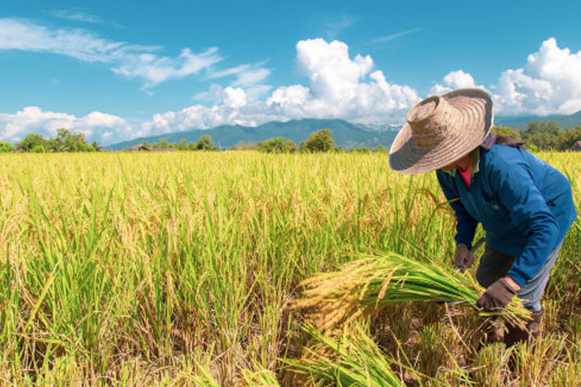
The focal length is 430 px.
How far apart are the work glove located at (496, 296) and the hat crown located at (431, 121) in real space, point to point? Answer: 0.74 m
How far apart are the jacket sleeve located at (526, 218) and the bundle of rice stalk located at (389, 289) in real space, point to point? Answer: 0.64 m
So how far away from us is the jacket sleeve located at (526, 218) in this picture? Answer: 1.77 m
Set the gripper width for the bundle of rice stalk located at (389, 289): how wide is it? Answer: 0.20 m
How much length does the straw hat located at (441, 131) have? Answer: 0.51 m
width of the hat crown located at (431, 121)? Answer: 0.18 m
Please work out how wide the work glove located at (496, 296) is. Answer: 0.10 m
